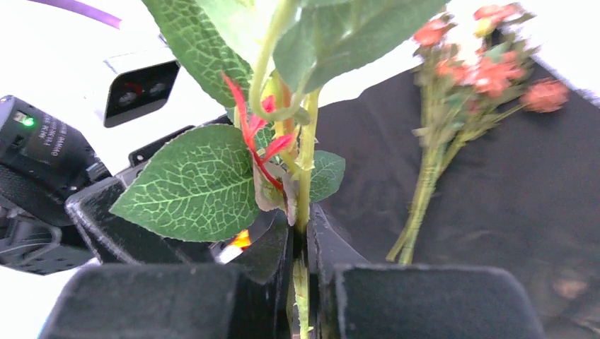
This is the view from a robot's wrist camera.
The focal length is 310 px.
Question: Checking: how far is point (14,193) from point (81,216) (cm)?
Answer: They're about 10.0 cm apart.

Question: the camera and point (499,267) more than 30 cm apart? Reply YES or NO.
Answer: YES

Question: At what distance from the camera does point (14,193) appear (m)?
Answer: I'd say 0.188 m.

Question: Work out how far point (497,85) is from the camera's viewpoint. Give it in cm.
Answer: About 40.3 cm from the camera.

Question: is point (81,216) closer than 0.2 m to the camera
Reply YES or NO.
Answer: YES

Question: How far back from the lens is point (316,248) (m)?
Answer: Somewhere near 0.090 m.

